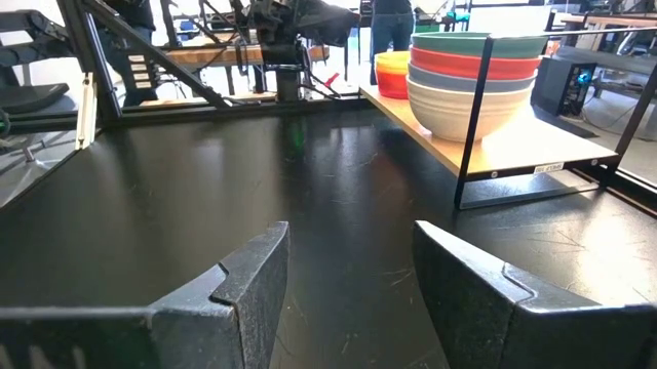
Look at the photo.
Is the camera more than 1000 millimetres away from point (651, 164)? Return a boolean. true
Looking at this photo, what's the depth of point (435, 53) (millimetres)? about 369 millimetres
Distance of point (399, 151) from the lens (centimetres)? about 53.8 centimetres
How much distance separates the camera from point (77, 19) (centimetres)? about 55.6 centimetres
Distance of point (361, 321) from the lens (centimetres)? about 25.0 centimetres
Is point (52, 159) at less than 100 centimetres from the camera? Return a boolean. true
